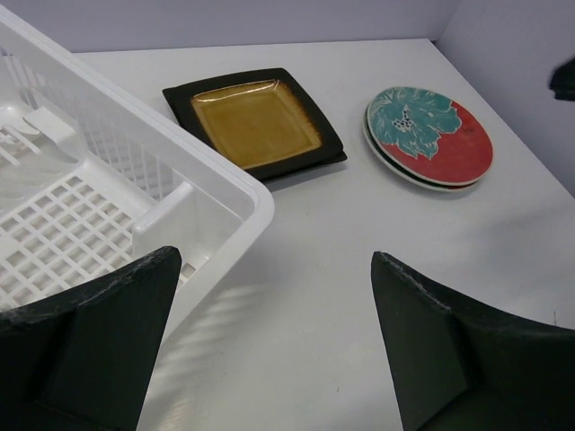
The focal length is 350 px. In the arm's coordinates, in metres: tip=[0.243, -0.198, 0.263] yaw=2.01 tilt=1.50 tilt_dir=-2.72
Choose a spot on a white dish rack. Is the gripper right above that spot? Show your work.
White dish rack: pixel (106, 184)
Where the gripper would land: (224, 377)
Offset right in the picture ≈ -0.168 m
Offset up in the picture ≈ 0.208 m
Picture right, in the arm's axes = (cos(yaw), sin(yaw)) = (cos(2.01), sin(2.01)) = (-0.425, 0.905)
Picture up, in the arm's axes = (-sin(yaw), cos(yaw)) = (-0.905, -0.425)
Move = offset right × picture right + offset up × picture up = -0.168 × (-0.425, 0.905) + 0.208 × (-0.905, -0.425) = (-0.117, -0.240) m
New position = tip + move = (0.243, -0.198) + (-0.117, -0.240) = (0.126, -0.438) m
Distance to move = √((-0.117)² + (-0.240)²) = 0.267 m
Lined up (within 0.02 m)? 0.267 ≥ 0.02, so no
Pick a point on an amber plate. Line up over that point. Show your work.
Amber plate: pixel (256, 117)
Where the gripper would land: (224, 377)
Offset right in the picture ≈ 0.005 m
Offset up in the picture ≈ 0.354 m
Picture right, in the arm's axes = (cos(yaw), sin(yaw)) = (cos(2.01), sin(2.01)) = (-0.425, 0.905)
Picture up, in the arm's axes = (-sin(yaw), cos(yaw)) = (-0.905, -0.425)
Move = offset right × picture right + offset up × picture up = 0.005 × (-0.425, 0.905) + 0.354 × (-0.905, -0.425) = (-0.322, -0.146) m
New position = tip + move = (0.243, -0.198) + (-0.322, -0.146) = (-0.079, -0.344) m
Distance to move = √((-0.322)² + (-0.146)²) = 0.354 m
Lined up before moving (within 0.02 m)? 0.354 ≥ 0.02, so no
